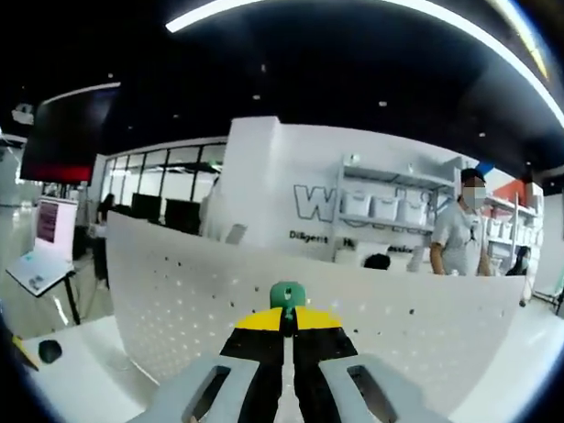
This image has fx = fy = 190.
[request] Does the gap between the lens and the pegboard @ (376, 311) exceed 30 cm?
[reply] No.
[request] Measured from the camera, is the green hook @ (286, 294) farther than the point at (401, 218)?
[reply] No.
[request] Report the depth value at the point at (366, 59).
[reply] It's 127.2 cm away.
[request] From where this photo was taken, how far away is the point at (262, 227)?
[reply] Close to 270.0 cm.
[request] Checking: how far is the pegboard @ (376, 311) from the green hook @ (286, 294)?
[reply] That's roughly 9.6 cm.
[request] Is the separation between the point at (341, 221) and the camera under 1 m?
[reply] No.
